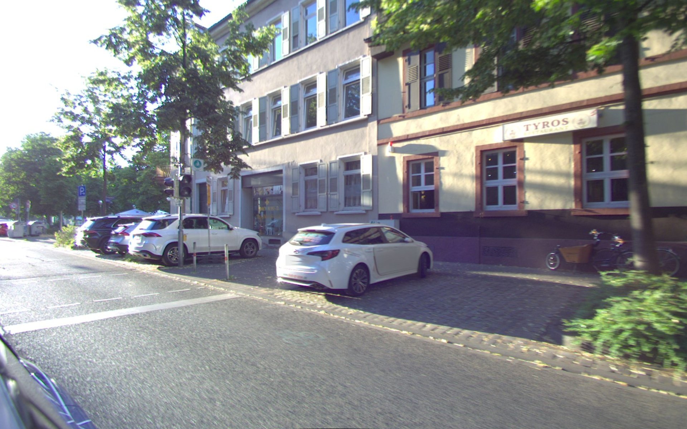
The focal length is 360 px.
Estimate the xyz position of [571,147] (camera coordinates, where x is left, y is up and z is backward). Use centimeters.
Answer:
(-648, 179, -993)

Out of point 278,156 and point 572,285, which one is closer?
point 572,285

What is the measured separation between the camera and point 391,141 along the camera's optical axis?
543 inches

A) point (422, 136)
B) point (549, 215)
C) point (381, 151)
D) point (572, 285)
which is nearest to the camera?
point (572, 285)

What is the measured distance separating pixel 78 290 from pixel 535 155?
40.4 feet

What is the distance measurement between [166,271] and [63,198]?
31.7m

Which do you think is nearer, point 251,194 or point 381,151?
point 381,151

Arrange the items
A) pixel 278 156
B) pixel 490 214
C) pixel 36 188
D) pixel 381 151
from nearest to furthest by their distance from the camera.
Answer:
1. pixel 490 214
2. pixel 381 151
3. pixel 278 156
4. pixel 36 188

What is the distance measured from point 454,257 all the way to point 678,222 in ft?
18.5

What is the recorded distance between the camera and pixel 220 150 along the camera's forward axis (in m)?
14.1

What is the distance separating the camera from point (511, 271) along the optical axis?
387 inches

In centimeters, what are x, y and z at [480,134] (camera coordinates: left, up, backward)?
(-462, 249, -1160)

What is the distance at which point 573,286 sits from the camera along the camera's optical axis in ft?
24.8

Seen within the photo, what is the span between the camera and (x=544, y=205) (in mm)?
10338

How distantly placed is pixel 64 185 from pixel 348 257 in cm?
3656

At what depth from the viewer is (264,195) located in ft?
63.1

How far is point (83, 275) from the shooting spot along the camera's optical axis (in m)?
10.2

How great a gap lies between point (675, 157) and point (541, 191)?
2911mm

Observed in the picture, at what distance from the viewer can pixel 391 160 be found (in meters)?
13.8

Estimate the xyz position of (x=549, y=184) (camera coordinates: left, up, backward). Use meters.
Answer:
(-6.07, 0.81, -10.24)

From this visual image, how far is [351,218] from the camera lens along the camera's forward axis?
15160mm

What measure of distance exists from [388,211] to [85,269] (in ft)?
34.8
